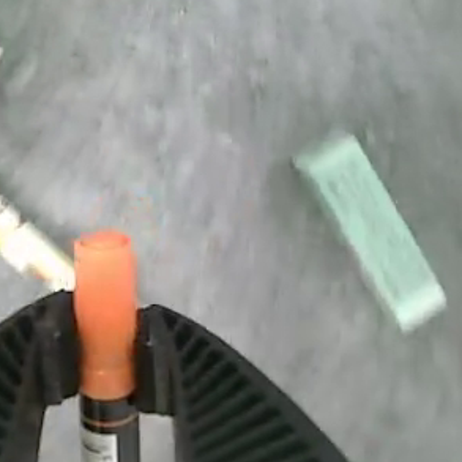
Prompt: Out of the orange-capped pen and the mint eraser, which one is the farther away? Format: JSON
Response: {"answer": "mint eraser"}

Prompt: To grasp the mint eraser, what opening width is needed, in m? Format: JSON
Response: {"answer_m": 0.019}

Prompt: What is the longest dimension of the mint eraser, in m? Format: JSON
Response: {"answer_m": 0.066}

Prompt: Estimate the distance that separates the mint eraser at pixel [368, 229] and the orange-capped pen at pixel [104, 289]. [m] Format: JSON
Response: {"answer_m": 0.120}

